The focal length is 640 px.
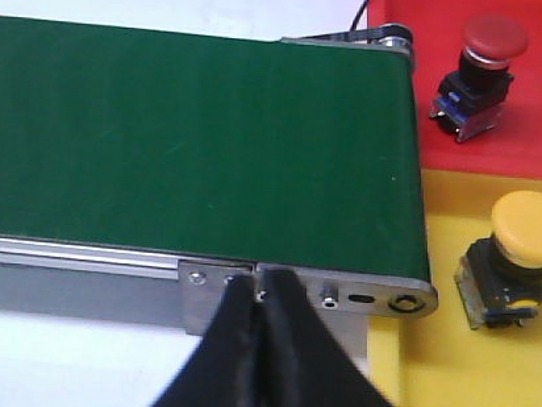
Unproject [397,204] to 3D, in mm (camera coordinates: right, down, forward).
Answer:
(59, 0, 303)

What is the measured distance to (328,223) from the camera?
29.6 centimetres

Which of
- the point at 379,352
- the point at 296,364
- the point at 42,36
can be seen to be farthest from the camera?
the point at 42,36

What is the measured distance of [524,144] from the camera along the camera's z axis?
0.418 metres

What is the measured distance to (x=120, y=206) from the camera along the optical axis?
0.297m

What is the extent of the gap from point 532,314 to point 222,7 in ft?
1.028

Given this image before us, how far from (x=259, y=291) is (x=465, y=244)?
0.288 m

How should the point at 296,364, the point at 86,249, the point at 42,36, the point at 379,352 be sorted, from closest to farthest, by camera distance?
the point at 296,364 → the point at 86,249 → the point at 379,352 → the point at 42,36

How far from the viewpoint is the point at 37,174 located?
30.5 cm

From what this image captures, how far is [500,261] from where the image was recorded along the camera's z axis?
0.307 metres

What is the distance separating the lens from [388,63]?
1.179 feet

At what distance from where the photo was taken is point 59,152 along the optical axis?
1.030 feet

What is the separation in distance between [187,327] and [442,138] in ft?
0.668

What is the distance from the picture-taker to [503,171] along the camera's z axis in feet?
1.198

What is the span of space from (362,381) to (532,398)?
27.7cm

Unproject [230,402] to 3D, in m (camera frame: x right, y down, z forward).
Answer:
(-0.005, 0.023, 0.076)

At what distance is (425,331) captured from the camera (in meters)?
0.341

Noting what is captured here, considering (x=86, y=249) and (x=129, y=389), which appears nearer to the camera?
(x=86, y=249)

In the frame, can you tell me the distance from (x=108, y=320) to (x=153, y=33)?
6.34 inches

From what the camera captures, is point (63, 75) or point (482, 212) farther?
point (482, 212)

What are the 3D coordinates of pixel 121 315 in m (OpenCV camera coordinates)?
(-0.077, 0.057, 0.340)

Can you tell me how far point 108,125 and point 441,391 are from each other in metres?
0.210

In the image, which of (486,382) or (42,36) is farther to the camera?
(42,36)
